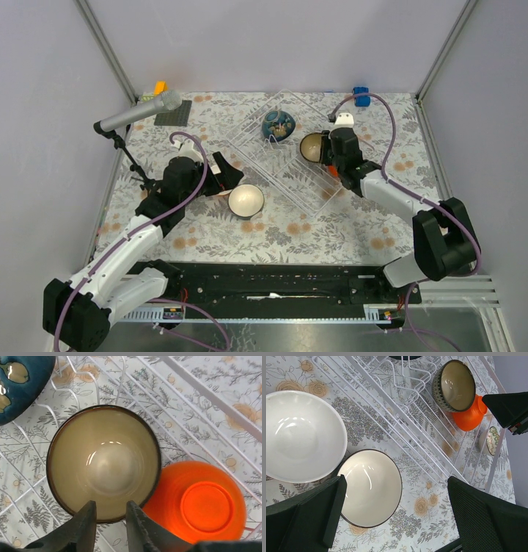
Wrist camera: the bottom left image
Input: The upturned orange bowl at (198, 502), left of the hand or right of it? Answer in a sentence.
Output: To line up with the upturned orange bowl at (198, 502), the gripper must shift right.
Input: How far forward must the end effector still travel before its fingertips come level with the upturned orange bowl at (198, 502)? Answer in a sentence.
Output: Along where the gripper points, the separation between its tips and the upturned orange bowl at (198, 502) is 2.5 centimeters.
